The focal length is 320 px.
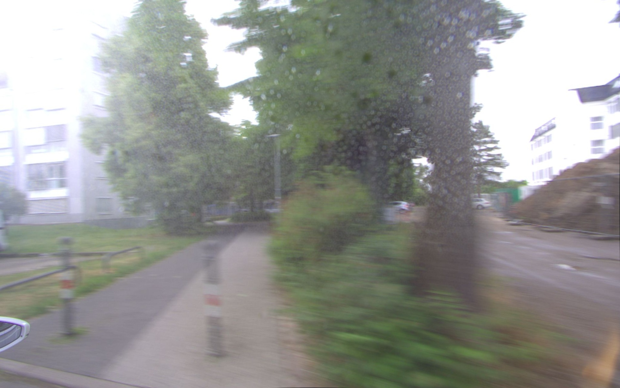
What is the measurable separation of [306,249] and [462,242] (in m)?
2.85

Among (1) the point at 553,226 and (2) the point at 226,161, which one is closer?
(1) the point at 553,226

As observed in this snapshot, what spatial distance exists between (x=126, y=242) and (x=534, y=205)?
23.3m

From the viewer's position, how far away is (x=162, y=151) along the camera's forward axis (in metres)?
16.0

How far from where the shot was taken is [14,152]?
94.5ft

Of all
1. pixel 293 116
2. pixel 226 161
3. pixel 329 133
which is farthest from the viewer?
pixel 226 161

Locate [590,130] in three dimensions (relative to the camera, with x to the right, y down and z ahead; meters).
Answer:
(47.73, -11.35, 53.95)

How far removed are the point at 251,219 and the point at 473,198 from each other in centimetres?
3073

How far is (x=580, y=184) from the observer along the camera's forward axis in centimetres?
1716

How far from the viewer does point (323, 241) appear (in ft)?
15.7

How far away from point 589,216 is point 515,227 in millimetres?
2702

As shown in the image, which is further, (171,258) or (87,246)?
(87,246)

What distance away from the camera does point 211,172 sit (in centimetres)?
1695

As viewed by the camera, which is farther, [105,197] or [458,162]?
[105,197]

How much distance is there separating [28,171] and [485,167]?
37.3 m

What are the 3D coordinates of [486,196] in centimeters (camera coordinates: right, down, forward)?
(138, -3, 248)

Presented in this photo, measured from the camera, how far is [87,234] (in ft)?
69.8

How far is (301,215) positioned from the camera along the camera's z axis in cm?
551

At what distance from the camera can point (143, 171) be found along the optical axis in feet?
50.4

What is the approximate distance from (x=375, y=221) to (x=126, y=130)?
53.4 ft

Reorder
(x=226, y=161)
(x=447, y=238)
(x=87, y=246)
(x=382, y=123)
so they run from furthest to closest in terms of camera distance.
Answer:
1. (x=226, y=161)
2. (x=87, y=246)
3. (x=382, y=123)
4. (x=447, y=238)

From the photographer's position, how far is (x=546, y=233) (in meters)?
12.4

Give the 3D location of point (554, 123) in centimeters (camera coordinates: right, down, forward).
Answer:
(5717, -1727, 7407)
